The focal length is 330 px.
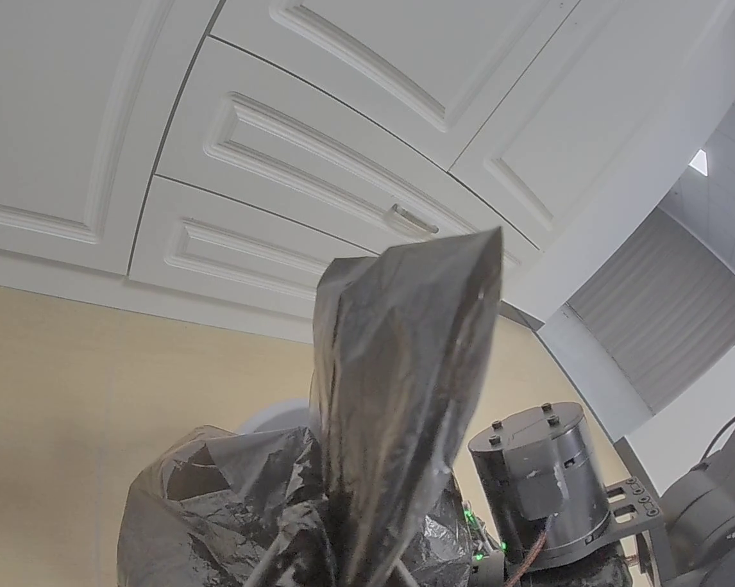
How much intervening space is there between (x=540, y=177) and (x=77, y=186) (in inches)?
30.47

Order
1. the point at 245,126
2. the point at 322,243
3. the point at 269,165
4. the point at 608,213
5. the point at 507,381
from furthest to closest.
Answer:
the point at 608,213, the point at 507,381, the point at 322,243, the point at 269,165, the point at 245,126

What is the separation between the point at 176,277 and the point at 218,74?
305 millimetres

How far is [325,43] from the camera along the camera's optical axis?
351 millimetres

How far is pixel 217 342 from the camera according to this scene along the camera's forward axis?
568mm

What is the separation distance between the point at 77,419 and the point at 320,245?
44.6 centimetres

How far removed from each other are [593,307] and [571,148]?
4.487m

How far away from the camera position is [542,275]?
75.24 inches

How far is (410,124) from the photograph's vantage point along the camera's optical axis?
460 mm

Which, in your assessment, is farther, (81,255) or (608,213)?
(608,213)

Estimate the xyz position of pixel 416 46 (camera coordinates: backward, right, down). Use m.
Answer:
(-0.388, 0.070, -0.325)

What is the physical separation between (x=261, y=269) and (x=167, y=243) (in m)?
0.157

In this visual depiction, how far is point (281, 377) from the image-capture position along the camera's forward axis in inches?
23.60

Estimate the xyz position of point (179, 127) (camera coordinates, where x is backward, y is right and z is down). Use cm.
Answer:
(-34.8, -22.2, -20.9)

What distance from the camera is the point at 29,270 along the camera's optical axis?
0.360 meters

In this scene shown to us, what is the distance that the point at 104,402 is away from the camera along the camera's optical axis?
35.6 centimetres

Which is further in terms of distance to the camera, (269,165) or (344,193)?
(344,193)

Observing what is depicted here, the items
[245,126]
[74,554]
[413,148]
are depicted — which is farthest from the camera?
[413,148]

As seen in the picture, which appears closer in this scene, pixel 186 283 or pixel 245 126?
pixel 245 126

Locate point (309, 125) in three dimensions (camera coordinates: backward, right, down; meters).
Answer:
(-0.411, -0.071, -0.222)

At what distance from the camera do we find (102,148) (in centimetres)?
31.9

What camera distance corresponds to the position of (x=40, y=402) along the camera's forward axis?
0.292m

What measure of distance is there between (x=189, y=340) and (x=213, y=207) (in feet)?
0.813
